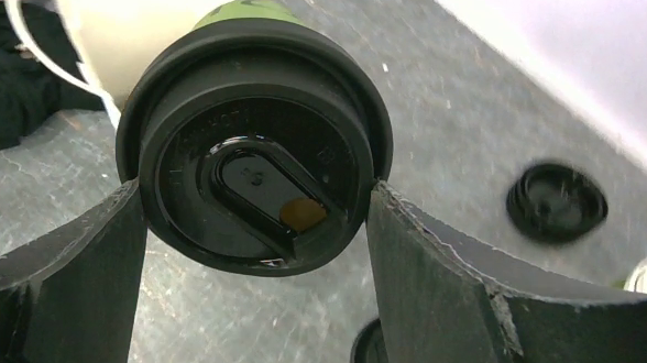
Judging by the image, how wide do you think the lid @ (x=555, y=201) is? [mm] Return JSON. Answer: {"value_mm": 93}
